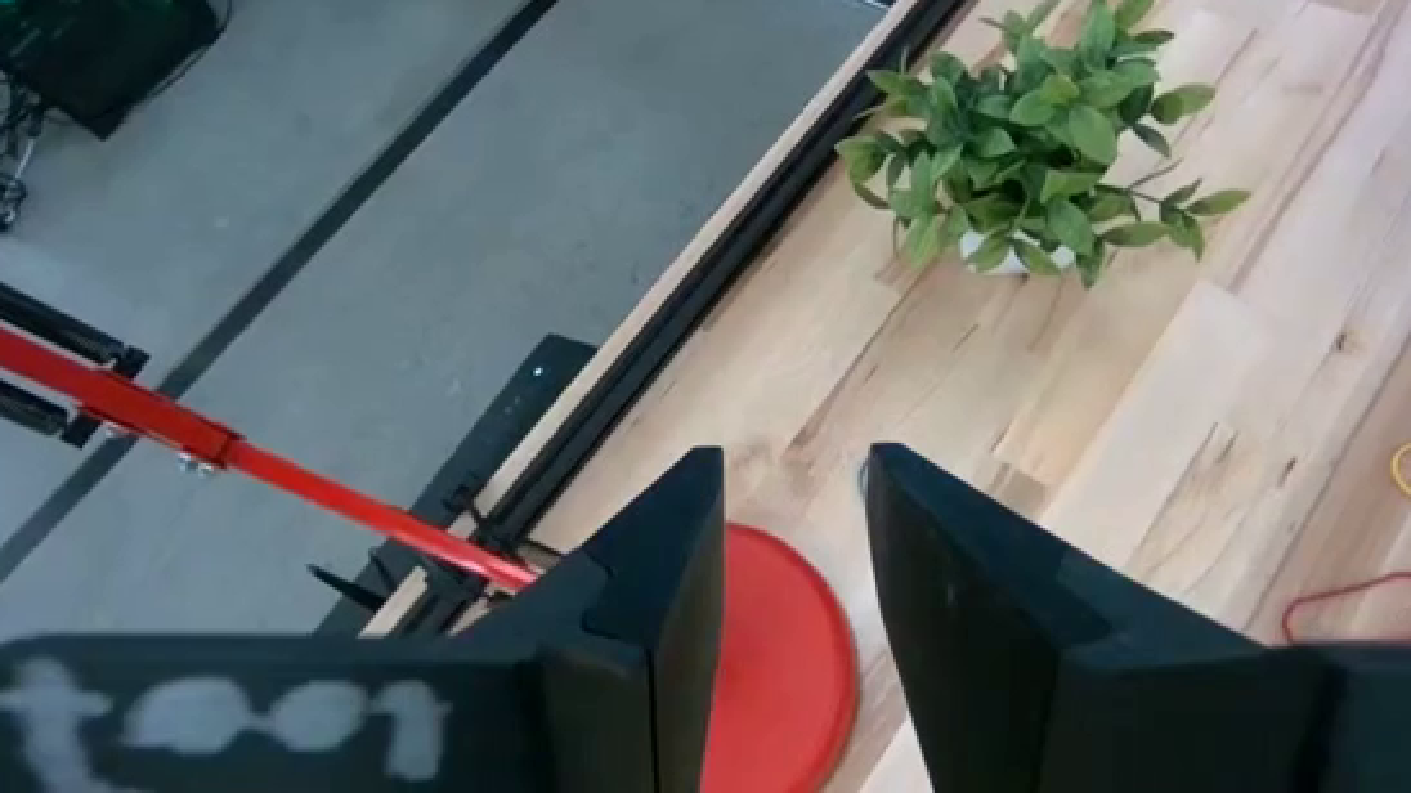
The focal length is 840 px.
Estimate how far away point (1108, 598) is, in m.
0.066
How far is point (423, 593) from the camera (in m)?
0.471
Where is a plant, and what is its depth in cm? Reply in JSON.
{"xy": [992, 163], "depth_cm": 38.7}
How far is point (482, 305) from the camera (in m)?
1.689
